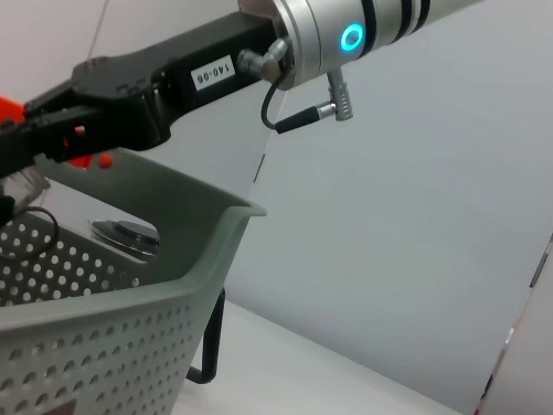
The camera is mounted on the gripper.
Input: What distance separates the spot at (35, 341) from the camera? Give it in m. Number only.
Output: 0.21
Input: What distance separates the spot at (279, 169) from the camera? Give it in m. Number only.
Output: 0.91
Input: What distance separates the spot at (535, 91) from the camera? Give it in m. Number only.
Output: 0.83
Input: What distance separates the spot at (527, 318) from the camera? Give it in m. Number only.
Output: 0.84
Input: What distance separates the spot at (491, 188) from the camera? Give it in m. Number only.
Output: 0.85
Input: What distance separates the spot at (87, 123) from the camera? Give it in m. Number only.
Output: 0.33
